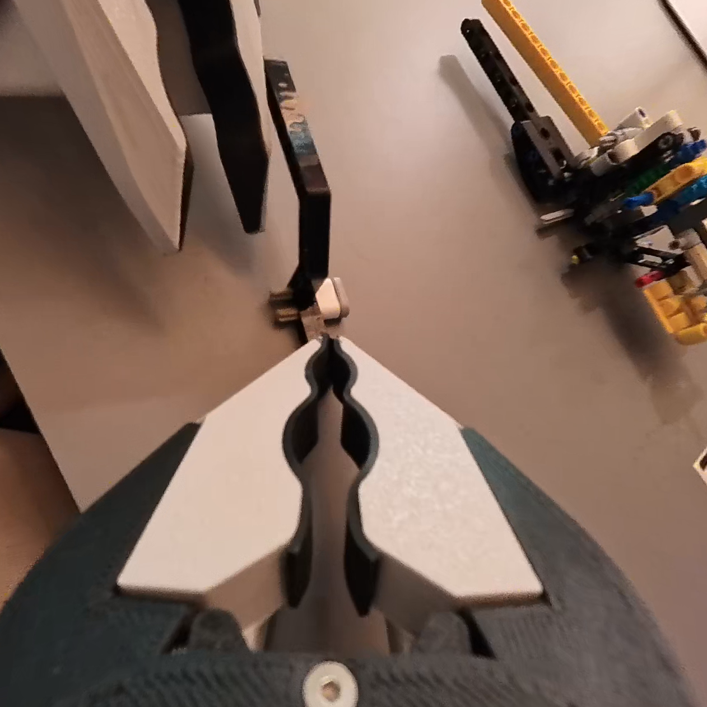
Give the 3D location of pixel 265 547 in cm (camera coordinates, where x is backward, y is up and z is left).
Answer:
(-6.7, -3.0, 1.4)

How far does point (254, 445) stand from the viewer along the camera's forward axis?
0.09 metres

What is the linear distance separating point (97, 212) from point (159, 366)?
0.06m

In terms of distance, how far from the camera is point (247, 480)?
0.08m

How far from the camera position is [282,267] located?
17.0 centimetres

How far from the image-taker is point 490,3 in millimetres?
249

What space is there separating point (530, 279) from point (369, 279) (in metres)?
0.09

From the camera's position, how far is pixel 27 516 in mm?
149

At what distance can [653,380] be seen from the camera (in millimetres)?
233

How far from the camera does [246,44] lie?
0.14 m

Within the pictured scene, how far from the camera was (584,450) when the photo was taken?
199 millimetres

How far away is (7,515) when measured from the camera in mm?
146

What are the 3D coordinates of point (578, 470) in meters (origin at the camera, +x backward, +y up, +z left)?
(-0.194, -0.051, -0.095)

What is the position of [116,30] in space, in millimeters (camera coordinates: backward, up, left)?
(-96, 66, 50)
